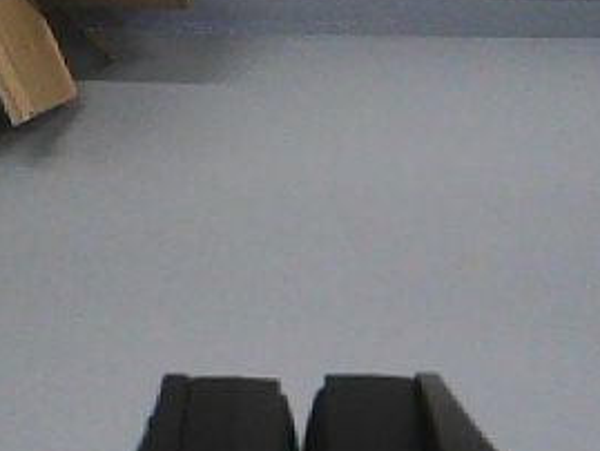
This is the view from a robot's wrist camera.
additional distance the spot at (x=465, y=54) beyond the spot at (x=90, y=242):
0.56 m
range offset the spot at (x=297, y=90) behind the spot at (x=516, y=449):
0.79 m
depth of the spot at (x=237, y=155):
1.93 m
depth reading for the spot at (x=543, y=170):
1.91 m
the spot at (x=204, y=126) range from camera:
2.02 m
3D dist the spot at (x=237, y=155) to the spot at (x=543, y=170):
0.53 m
